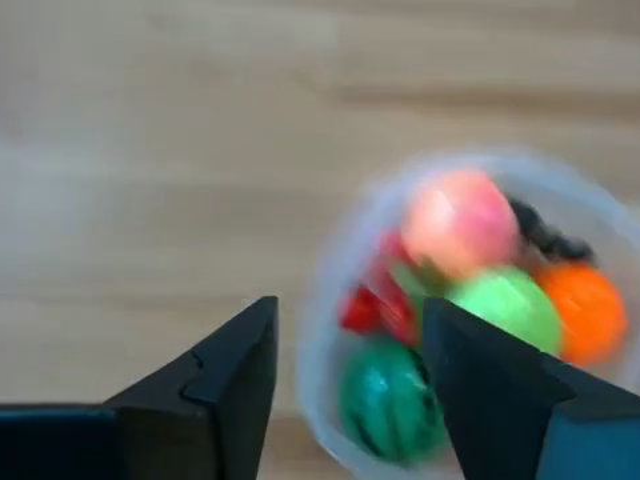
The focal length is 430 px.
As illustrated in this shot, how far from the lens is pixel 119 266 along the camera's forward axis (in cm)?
22.5

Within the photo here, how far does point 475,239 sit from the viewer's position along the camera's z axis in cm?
18.8

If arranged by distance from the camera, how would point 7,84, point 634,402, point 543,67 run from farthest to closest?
point 543,67 > point 7,84 > point 634,402

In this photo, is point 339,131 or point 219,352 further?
point 339,131

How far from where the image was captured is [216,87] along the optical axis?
0.210 m

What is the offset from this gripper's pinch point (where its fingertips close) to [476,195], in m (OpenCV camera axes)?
(0.058, -0.039, 0.078)

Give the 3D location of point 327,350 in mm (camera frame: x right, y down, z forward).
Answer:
(4, 63, 247)

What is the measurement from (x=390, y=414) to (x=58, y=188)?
0.194 meters

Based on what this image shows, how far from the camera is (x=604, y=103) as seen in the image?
0.767 ft

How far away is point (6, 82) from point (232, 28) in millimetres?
109

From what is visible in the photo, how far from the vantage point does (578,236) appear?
0.826 ft

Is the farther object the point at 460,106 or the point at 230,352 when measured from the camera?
the point at 460,106

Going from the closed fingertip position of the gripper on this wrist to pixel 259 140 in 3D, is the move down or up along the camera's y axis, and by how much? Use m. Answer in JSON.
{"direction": "up", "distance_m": 0.070}

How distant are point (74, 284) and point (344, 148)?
0.158 meters

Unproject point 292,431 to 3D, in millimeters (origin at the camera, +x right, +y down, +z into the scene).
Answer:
(-17, 115, 258)

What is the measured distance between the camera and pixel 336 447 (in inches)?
10.33

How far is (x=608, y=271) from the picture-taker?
0.856ft

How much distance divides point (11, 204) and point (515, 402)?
239 millimetres

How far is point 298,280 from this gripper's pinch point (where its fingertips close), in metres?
0.129

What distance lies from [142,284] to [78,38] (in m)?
0.122

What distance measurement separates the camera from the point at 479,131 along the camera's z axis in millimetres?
229

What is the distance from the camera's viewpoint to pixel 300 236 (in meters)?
0.231

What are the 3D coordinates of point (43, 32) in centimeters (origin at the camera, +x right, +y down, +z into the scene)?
(-12.7, -9.5, 19.7)

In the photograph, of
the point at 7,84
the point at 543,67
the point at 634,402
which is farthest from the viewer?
the point at 543,67

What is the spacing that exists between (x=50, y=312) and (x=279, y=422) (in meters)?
0.141

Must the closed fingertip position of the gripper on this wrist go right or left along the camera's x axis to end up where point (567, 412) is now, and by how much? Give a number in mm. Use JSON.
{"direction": "right", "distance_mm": 22}
